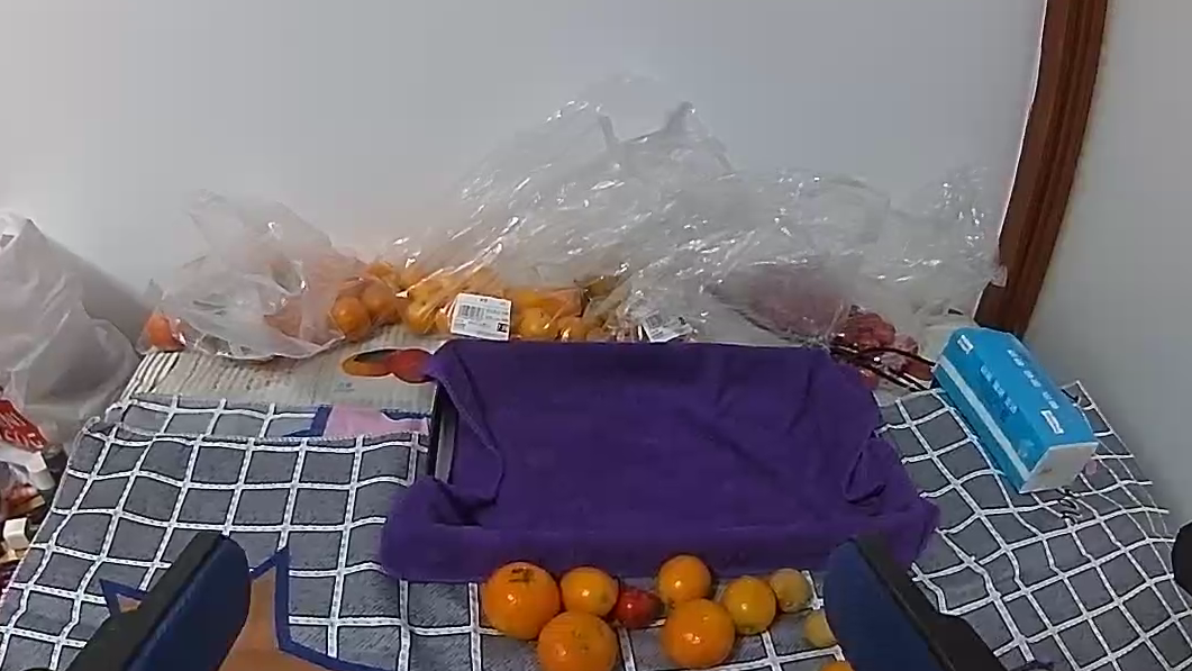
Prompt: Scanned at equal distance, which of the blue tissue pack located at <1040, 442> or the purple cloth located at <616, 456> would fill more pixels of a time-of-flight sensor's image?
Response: The purple cloth.

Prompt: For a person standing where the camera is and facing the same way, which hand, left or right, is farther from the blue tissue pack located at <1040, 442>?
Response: Left.

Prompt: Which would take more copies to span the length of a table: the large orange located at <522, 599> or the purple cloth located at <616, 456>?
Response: The large orange.

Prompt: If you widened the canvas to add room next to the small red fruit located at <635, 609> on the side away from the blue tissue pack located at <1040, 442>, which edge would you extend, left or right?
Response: Left.

